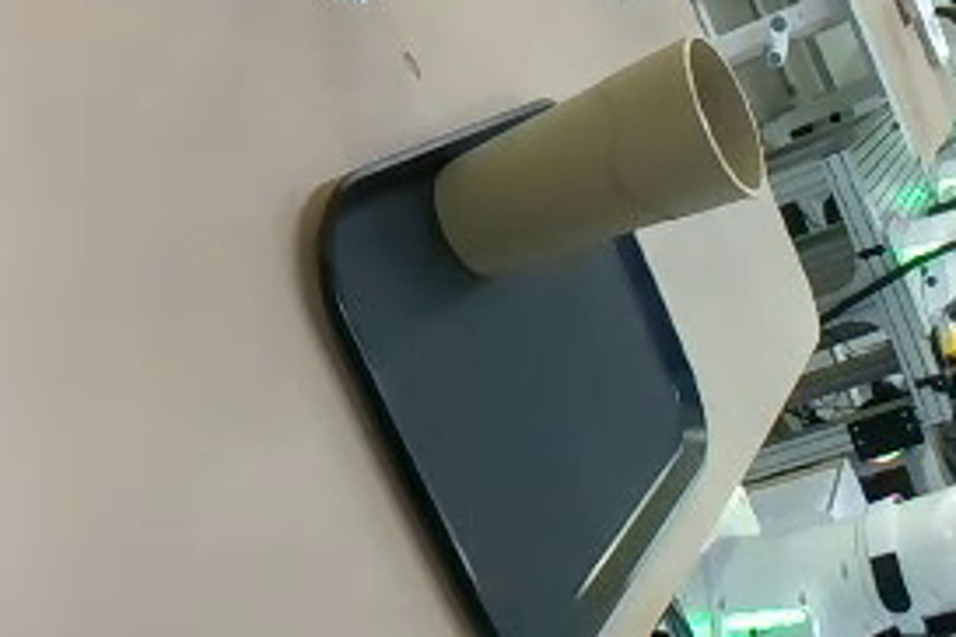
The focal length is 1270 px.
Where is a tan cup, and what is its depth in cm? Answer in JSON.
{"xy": [653, 145], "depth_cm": 59.3}
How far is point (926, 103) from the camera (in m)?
2.602
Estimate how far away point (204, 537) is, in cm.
45.1
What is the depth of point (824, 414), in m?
3.017
